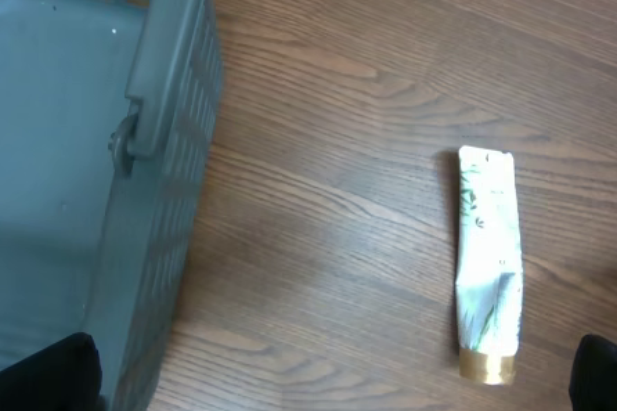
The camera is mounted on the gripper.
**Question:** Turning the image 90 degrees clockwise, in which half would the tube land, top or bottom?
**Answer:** bottom

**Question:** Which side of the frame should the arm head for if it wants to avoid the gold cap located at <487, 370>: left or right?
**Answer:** left

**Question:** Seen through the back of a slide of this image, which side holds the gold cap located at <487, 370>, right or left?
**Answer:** left

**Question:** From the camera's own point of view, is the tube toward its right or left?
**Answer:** right

